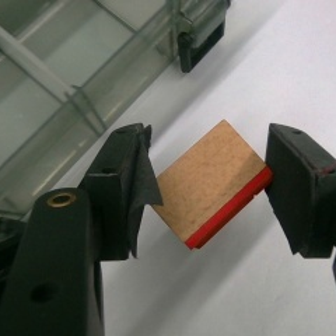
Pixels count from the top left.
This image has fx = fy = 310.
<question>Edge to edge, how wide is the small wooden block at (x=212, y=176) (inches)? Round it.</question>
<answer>It measures about 1 inch.</answer>
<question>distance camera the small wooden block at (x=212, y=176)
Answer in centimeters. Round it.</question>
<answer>The camera is 9 centimeters from the small wooden block at (x=212, y=176).</answer>
